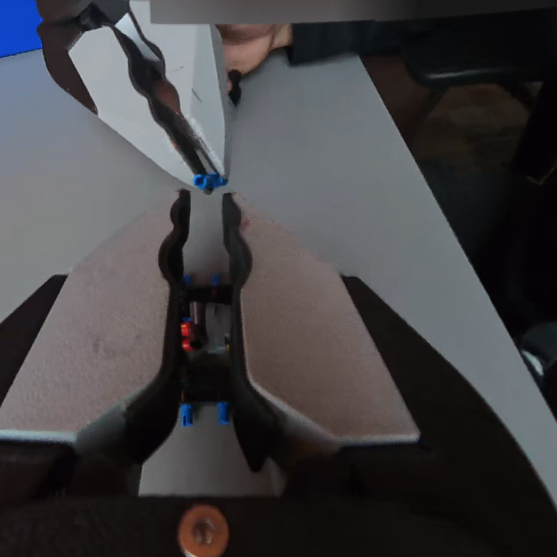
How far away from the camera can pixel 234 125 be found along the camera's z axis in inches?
10.96

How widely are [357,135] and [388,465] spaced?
247 mm

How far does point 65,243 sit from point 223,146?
12.9cm

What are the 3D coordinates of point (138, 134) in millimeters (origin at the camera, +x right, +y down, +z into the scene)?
(-58, -59, 161)

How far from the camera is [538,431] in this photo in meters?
0.21

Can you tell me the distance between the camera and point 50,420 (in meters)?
0.06

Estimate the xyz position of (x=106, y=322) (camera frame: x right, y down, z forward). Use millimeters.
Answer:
(-34, 8, 80)

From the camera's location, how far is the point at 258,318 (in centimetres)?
8.6

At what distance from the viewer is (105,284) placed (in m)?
0.09

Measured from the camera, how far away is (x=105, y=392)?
0.07 m

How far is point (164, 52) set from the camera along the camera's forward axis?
0.508 ft

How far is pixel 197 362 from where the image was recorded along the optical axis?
0.19 m

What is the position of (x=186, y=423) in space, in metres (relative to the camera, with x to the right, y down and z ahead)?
(-0.042, 0.061, 0.186)

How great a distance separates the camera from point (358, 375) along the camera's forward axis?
3.08 inches

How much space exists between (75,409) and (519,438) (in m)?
0.19
